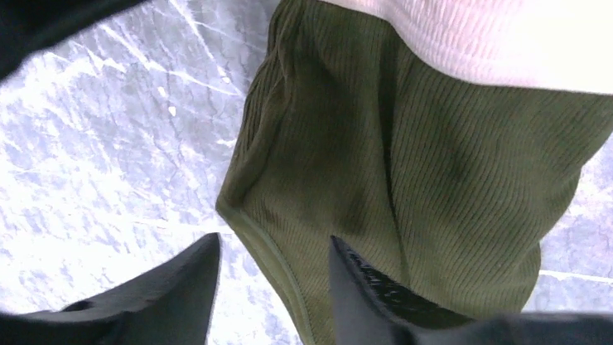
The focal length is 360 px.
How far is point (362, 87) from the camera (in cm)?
13.6
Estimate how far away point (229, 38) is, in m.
0.159
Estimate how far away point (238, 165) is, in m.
0.171
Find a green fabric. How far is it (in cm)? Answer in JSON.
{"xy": [403, 159], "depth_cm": 13.4}
